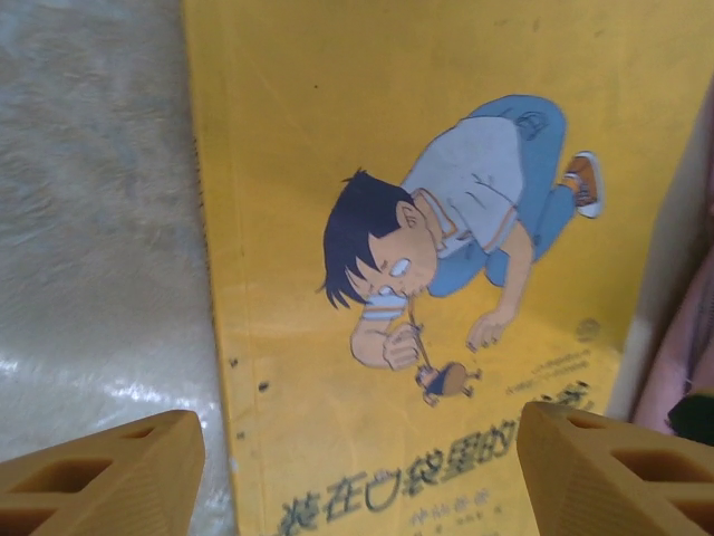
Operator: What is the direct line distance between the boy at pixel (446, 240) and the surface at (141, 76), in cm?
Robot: 9.2 centimetres.
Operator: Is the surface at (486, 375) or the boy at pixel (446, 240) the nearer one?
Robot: The boy at pixel (446, 240).
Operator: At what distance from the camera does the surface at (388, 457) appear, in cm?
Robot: 15.3 centimetres.
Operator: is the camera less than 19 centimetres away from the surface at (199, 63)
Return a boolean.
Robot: True
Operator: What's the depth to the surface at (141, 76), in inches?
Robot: 3.7 inches.
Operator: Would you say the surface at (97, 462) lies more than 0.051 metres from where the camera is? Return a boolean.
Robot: True
